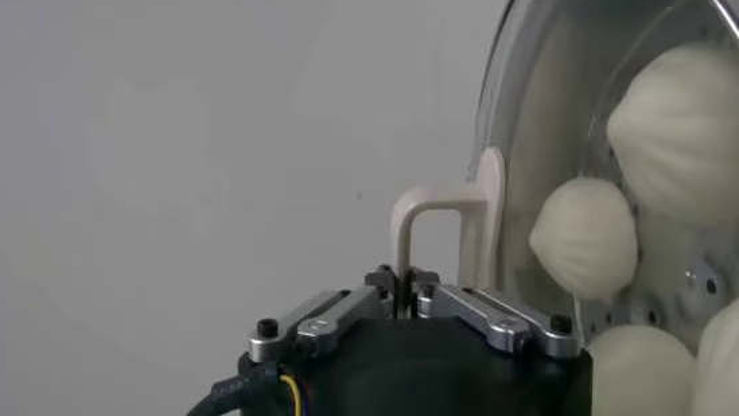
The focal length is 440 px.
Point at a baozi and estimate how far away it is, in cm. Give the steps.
Pixel: (583, 244)
Endpoints: (552, 192), (627, 284)
Apparent span = sqrt((627 - 552)^2 + (284 - 192)^2) = 119 px
True span ≈ 6.9 cm
Distance from the camera = focal length * true span / apparent span = 440 * 6.9 / 119 = 25.5 cm
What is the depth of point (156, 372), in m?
0.564
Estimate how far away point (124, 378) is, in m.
0.567
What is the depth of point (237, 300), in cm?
54.3
